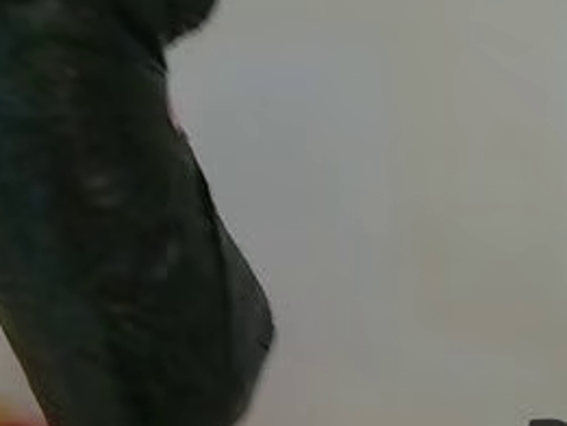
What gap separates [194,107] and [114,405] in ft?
0.80

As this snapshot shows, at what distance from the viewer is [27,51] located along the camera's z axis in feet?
0.47

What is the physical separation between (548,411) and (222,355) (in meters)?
0.24

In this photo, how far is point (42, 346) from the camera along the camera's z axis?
0.17 meters

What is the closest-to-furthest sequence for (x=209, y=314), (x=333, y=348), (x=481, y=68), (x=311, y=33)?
(x=209, y=314), (x=481, y=68), (x=311, y=33), (x=333, y=348)

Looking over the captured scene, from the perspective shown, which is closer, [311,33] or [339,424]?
[311,33]

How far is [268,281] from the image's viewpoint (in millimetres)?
409

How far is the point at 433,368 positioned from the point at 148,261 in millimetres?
249

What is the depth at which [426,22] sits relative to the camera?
1.121 feet

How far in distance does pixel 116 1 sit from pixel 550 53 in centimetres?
22.1

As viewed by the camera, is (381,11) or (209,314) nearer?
(209,314)

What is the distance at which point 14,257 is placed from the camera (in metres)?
0.16

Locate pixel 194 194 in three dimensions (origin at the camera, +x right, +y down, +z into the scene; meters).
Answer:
(-0.017, -0.003, 0.170)

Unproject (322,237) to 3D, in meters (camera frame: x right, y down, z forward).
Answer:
(0.018, 0.012, 0.390)

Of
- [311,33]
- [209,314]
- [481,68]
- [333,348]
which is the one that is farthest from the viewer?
[333,348]

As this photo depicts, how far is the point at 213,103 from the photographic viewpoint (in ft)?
1.29

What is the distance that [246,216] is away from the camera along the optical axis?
0.40 m

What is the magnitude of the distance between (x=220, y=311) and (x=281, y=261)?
0.751ft

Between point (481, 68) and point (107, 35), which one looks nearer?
point (107, 35)

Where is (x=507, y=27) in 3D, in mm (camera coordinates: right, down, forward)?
(85, -71, 329)

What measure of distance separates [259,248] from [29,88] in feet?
0.87

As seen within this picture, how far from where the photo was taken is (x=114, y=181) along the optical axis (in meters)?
0.16

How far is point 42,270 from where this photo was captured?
0.16m
